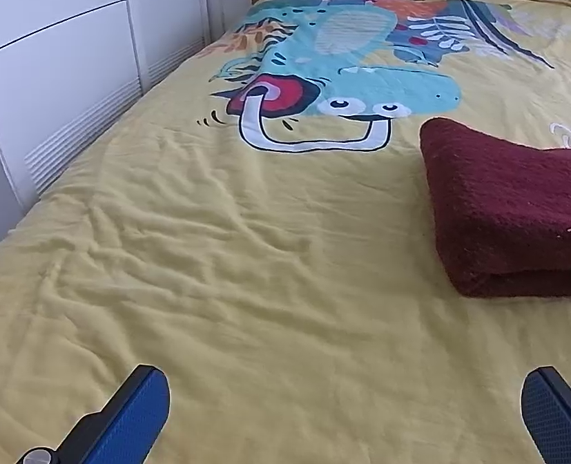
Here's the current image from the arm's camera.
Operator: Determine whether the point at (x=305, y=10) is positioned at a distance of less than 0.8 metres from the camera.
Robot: no
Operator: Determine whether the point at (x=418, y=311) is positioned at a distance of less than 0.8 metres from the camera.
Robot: yes
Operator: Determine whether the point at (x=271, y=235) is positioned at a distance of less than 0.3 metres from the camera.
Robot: no
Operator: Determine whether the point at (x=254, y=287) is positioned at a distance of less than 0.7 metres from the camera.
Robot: yes
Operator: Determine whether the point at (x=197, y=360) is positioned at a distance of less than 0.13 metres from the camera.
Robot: no
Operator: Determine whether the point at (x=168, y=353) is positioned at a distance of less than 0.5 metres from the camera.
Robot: yes
